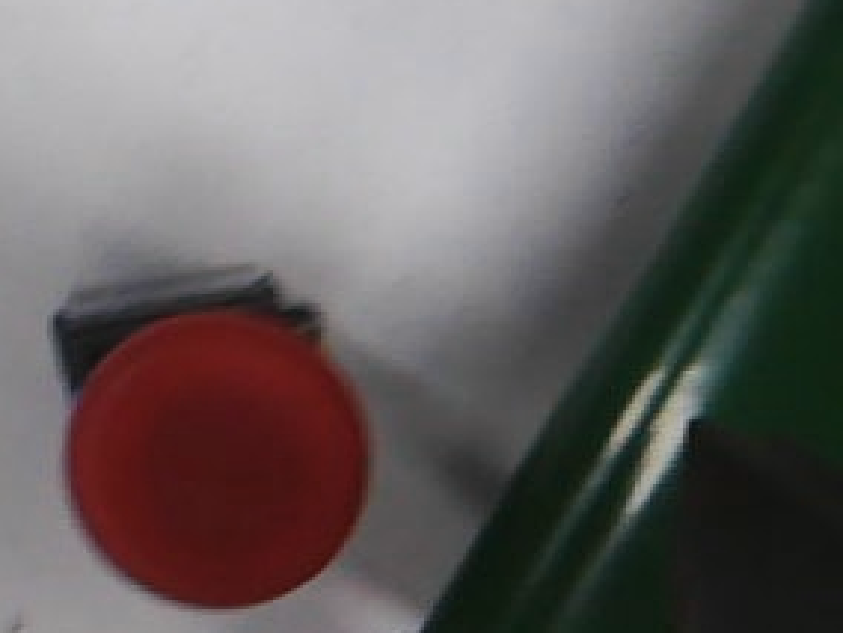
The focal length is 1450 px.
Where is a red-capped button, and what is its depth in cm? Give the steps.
Location: (218, 432)
Endpoints: (69, 459), (366, 459)
Span in the image = 366 - 69 = 297 px
Physical span ≈ 3.8 cm
Depth = focal length * physical span / span in the image = 1450 * 3.8 / 297 = 18.6 cm
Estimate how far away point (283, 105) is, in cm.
25.8
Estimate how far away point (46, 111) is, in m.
0.25
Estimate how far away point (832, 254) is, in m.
0.20
